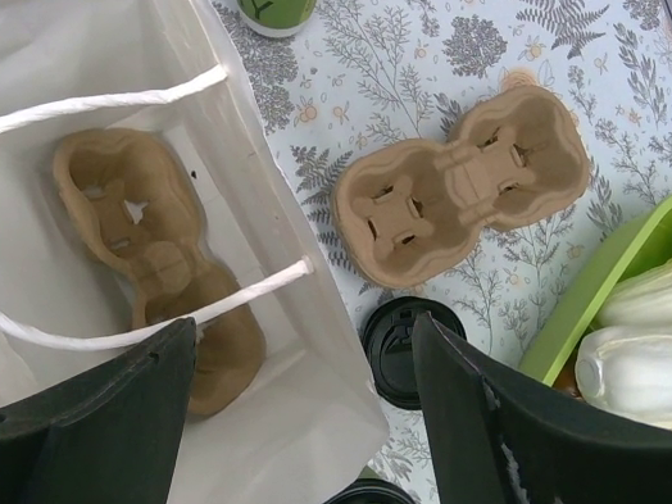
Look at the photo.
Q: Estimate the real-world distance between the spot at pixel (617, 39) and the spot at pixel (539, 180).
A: Best guess: 18.3 centimetres.
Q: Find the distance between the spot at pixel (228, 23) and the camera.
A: It's about 43.0 centimetres away.
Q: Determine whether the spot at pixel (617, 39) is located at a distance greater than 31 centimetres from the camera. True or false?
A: True.
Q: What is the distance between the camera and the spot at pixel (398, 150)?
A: About 39.0 centimetres.
